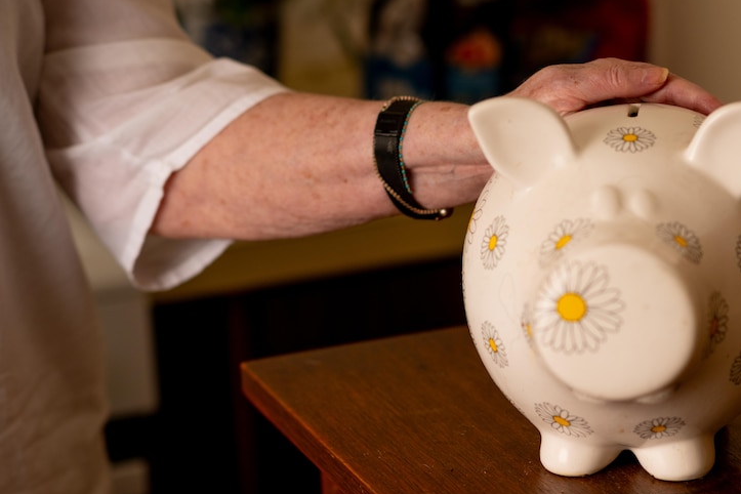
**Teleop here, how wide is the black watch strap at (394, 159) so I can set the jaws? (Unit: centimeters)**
1.7 centimeters

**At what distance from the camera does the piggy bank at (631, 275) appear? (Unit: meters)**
0.792 meters

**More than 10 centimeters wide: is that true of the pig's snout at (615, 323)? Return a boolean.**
False

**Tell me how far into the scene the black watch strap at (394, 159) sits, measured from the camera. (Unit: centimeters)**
104.0 centimeters

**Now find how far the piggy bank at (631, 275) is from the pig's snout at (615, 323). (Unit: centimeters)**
2.5 centimeters

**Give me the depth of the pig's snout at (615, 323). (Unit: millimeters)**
796 millimeters

